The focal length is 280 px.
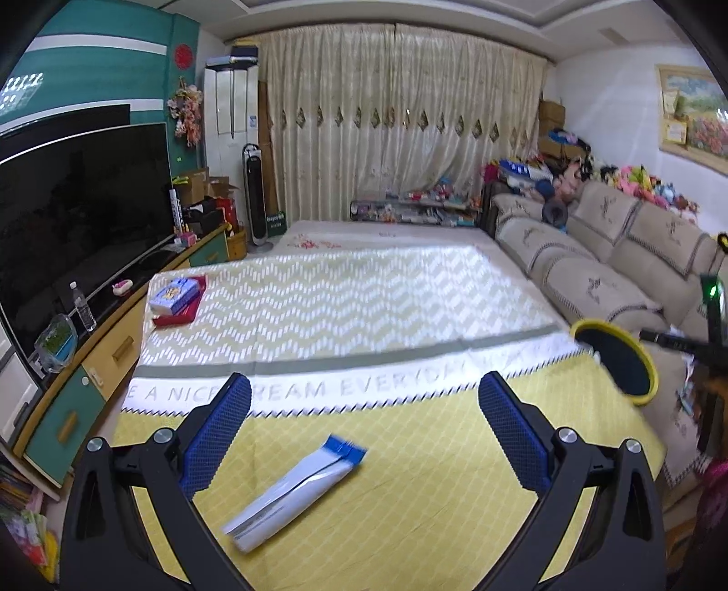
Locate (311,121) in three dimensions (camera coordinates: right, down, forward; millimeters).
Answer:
(-506, -1824, 2400)

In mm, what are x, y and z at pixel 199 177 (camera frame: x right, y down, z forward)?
(-1223, -936, 1722)

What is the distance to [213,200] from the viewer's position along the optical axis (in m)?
1.925

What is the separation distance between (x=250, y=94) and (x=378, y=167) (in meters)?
1.542

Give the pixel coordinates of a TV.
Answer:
[78, 214]

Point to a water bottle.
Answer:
(82,309)

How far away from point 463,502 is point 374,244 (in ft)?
6.657

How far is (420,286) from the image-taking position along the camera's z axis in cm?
45.7

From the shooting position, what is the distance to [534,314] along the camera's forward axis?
0.394 meters

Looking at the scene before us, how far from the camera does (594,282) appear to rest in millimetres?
1054

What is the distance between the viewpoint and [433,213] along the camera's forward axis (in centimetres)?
256.6

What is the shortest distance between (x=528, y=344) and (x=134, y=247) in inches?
77.47

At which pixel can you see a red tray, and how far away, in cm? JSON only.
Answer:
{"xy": [184, 314], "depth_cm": 35.1}

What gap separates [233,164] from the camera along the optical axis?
2.136 meters

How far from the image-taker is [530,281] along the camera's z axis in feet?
5.371

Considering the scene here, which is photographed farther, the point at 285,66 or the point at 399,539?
the point at 285,66

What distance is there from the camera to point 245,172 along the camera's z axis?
208.9 cm

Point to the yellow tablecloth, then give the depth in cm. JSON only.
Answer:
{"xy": [410, 478], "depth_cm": 19.6}

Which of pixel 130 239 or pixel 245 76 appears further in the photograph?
pixel 245 76

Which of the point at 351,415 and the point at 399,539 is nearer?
the point at 399,539

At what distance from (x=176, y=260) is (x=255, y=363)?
1.533 metres
